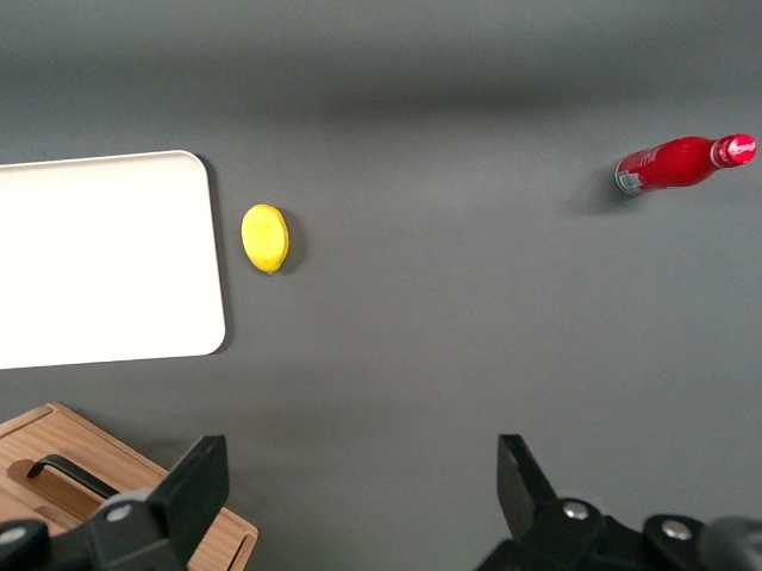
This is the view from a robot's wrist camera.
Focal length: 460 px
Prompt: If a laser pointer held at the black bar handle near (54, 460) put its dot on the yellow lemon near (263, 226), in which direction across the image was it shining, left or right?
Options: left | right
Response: right

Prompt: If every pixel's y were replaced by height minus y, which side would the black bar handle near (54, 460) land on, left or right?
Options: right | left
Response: left

